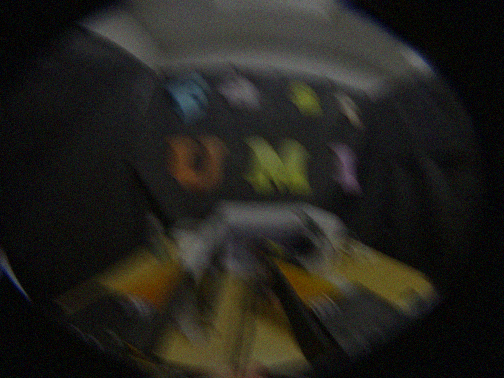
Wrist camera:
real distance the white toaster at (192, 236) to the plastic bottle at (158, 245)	128 mm
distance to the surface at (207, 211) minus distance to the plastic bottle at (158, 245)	397 mm
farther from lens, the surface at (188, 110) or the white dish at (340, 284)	the surface at (188, 110)
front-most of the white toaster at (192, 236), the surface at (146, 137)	the white toaster at (192, 236)
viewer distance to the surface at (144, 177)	788 mm
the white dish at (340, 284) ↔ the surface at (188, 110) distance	1213 mm
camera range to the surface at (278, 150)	945 mm
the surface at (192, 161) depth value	873 mm
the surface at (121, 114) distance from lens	638 mm
